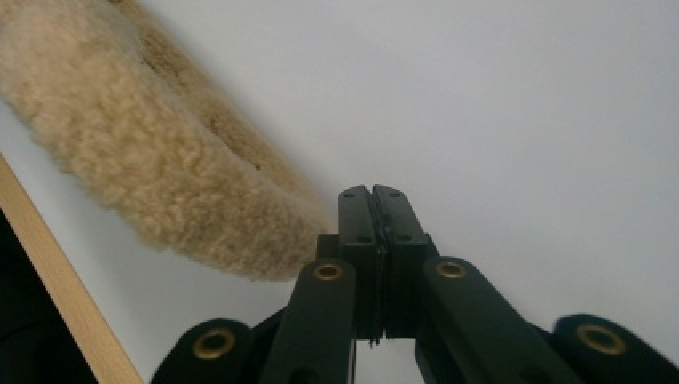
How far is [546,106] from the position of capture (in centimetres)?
21.8

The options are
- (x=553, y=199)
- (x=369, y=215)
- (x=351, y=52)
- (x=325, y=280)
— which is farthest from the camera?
(x=351, y=52)

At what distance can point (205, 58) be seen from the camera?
0.261 metres

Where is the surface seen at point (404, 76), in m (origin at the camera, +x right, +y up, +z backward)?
(0.045, 0.080, -0.240)

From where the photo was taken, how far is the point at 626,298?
0.169 m

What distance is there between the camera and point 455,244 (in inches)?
7.35

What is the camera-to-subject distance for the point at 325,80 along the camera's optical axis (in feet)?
0.803

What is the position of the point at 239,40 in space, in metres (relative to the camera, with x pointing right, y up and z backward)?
(-0.077, 0.116, -0.267)

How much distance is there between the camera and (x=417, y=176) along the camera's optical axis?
0.677 feet

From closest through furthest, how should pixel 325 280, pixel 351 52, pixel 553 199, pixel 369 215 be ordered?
pixel 325 280
pixel 369 215
pixel 553 199
pixel 351 52

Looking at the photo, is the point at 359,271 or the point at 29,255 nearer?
the point at 359,271

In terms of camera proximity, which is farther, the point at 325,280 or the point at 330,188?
the point at 330,188

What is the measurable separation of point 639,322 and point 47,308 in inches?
13.48

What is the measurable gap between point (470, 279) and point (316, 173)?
0.497ft

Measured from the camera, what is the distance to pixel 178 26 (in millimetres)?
281

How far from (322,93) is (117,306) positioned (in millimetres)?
179

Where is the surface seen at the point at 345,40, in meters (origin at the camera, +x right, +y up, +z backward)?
(0.005, 0.113, -0.259)

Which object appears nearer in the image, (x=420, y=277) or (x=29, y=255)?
(x=420, y=277)

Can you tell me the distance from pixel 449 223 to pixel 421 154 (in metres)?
0.046

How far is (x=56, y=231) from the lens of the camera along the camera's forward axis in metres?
0.213

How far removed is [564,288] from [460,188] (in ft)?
0.237

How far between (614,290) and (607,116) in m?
0.108

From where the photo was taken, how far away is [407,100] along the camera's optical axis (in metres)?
0.231
